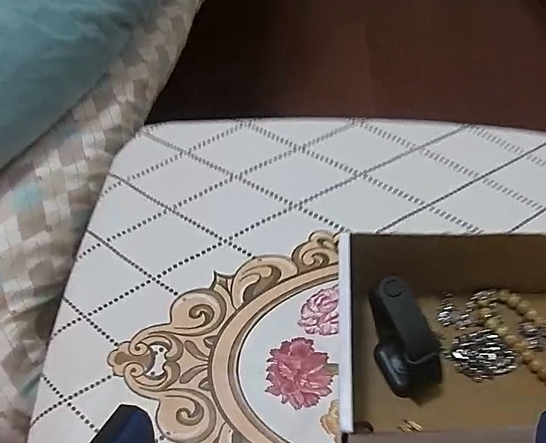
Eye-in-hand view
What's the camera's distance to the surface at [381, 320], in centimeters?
The camera is 27.2 cm from the surface at [381, 320].
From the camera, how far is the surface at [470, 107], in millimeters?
About 1107 mm from the camera.
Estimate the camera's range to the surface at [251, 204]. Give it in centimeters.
The camera is 38.1 cm from the surface at [251, 204].
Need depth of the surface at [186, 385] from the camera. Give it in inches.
Its depth is about 11.5 in.
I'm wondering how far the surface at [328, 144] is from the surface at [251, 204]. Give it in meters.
Straight line: 0.094 m.
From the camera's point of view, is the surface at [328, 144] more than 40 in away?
No
